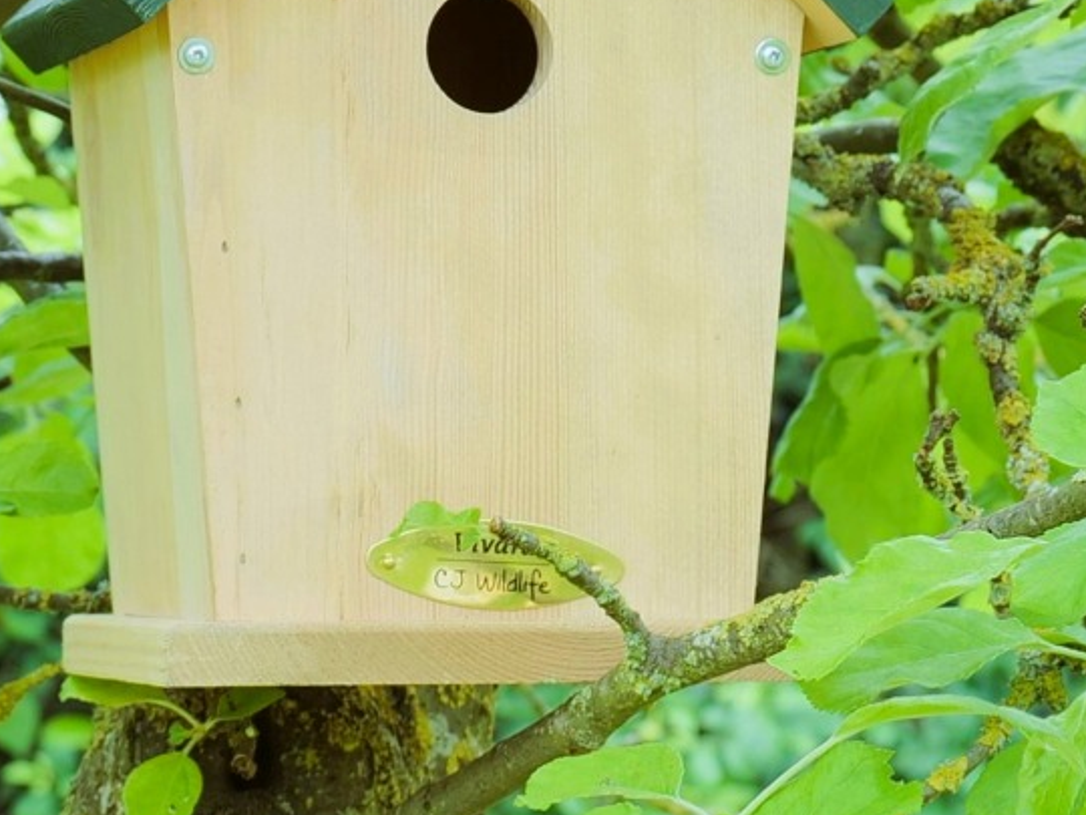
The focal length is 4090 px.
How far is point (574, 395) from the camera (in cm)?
102.0
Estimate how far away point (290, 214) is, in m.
1.001
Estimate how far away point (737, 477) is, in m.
1.041
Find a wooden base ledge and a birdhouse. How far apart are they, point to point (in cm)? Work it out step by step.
Wooden base ledge: at (340, 655), depth ~ 97.8 cm
Birdhouse: at (435, 190), depth ~ 101.3 cm
Gap in the image plane ~ 11.2 cm
Depth gap = 101.3 - 97.8 = 3.5 cm
Distance = sqrt(gap in the image plane**2 + depth gap**2) = sqrt(11.2**2 + 3.5**2) = 11.7 cm
